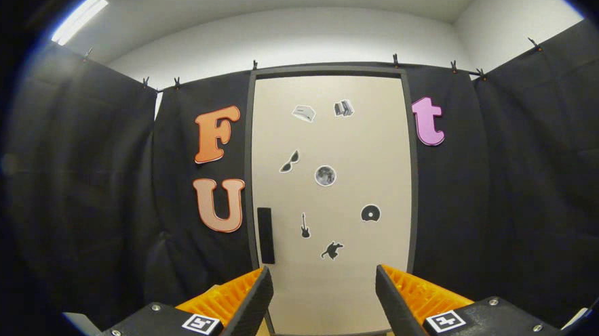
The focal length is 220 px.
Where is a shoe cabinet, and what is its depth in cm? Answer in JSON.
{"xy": [330, 196], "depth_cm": 42.2}
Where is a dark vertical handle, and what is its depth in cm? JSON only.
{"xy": [266, 235], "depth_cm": 40.3}
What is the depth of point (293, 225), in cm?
42.2
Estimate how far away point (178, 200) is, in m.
0.967
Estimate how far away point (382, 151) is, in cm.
42.2
